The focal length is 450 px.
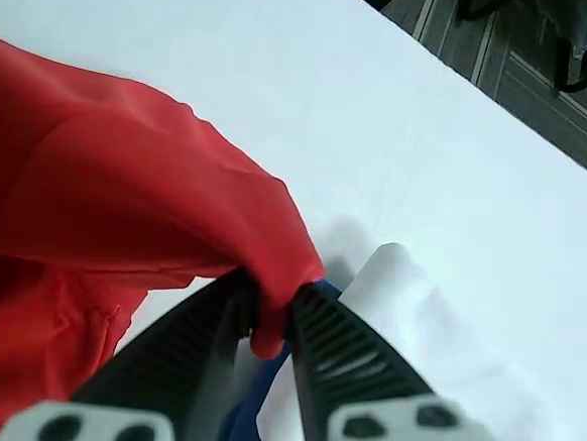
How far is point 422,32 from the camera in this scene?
134.1cm

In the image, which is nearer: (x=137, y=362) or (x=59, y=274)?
(x=137, y=362)

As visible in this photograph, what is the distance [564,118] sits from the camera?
1504mm

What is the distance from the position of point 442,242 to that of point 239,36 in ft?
0.584

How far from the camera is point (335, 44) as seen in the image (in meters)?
0.293

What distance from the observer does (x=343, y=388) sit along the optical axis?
0.291 feet

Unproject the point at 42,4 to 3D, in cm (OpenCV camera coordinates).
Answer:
(-12.6, -10.9, 22.7)

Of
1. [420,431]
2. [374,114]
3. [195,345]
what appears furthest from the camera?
[374,114]

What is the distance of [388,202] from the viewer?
0.282 m

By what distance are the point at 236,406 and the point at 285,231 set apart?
0.112 m

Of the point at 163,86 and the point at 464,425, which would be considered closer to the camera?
the point at 464,425

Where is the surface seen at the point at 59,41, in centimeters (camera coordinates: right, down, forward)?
(-11.7, -8.9, 22.6)

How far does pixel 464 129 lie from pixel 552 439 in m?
0.197

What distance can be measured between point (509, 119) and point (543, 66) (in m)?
1.431

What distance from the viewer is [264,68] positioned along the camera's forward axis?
26.9cm

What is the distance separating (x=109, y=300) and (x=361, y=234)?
0.467ft

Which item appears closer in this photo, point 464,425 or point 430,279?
point 464,425

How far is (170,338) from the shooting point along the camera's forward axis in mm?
102

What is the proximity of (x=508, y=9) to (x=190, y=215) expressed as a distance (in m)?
1.730

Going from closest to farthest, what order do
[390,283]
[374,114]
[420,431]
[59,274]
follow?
[420,431], [59,274], [390,283], [374,114]

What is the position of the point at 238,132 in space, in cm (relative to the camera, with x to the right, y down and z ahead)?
(-3.1, -4.9, 25.3)

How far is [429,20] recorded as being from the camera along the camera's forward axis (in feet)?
4.478

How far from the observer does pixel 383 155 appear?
0.946 ft
